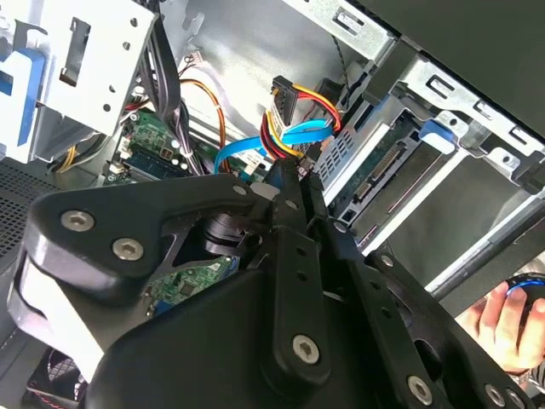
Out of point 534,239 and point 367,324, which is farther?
point 534,239

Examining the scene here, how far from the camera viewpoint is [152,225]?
0.259 feet

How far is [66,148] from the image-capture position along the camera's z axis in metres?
0.195

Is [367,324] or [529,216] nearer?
[367,324]

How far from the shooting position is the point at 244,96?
1.008 feet

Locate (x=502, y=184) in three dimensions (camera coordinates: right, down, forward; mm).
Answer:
(137, -11, 198)

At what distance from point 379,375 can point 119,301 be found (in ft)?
0.179

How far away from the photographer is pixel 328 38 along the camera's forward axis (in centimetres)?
28.0

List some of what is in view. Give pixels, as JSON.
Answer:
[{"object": "red wire", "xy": [327, 104]}]

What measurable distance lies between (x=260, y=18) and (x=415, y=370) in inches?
10.98

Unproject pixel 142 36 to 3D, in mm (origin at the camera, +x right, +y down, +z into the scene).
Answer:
(-53, -69, 138)

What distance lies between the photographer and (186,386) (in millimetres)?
54

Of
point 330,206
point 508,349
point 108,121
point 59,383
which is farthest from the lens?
point 508,349

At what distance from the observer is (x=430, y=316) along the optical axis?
0.326ft

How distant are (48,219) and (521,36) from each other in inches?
6.34

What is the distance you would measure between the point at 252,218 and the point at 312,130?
0.124 metres

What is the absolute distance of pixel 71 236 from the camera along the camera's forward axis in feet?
0.214

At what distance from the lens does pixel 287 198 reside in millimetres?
125
